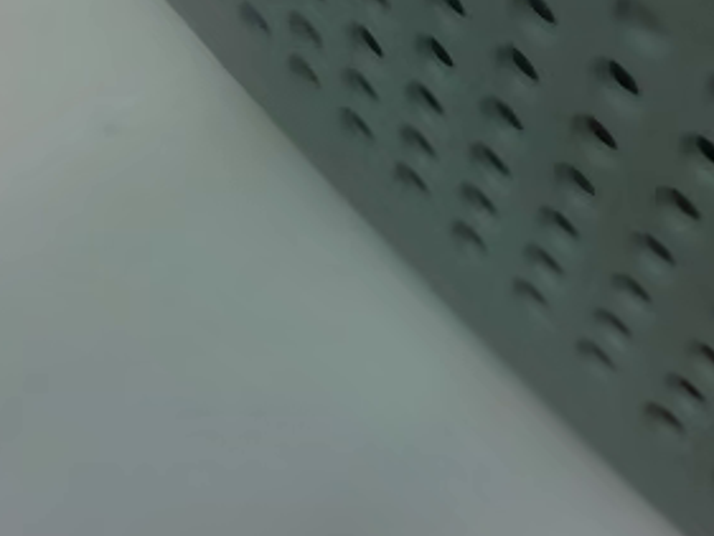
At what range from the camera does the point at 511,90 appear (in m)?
0.154

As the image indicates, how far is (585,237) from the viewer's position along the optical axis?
0.164 metres

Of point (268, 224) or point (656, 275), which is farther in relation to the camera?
point (268, 224)

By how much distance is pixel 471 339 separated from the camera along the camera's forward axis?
0.224 metres

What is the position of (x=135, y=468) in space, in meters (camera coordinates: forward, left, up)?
(0.216, 0.031, -0.028)

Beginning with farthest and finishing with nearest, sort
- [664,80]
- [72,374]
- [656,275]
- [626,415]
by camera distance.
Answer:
[72,374], [626,415], [656,275], [664,80]

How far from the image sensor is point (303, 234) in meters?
0.230

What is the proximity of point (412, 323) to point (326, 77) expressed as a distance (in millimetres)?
49

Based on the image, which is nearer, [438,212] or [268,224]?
[438,212]

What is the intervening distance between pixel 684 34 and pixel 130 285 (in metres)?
0.120

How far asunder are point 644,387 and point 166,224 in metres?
0.082

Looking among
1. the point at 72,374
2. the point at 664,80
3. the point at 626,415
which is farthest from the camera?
the point at 72,374

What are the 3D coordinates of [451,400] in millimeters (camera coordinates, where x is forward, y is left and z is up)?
(221, -13, -19)

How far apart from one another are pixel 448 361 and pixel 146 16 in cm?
7.4

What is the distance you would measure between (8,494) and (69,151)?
0.054 m

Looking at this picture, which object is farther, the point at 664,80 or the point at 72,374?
the point at 72,374

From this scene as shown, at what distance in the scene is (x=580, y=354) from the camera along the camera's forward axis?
0.189 meters

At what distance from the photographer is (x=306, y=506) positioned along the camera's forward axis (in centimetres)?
21.5

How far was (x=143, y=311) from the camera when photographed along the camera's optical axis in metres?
0.225

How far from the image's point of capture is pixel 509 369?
0.222 meters

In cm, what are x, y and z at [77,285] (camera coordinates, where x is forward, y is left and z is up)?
(22.6, 4.1, -0.3)

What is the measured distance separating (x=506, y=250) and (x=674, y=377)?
24mm

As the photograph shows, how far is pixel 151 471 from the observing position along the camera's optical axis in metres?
0.216
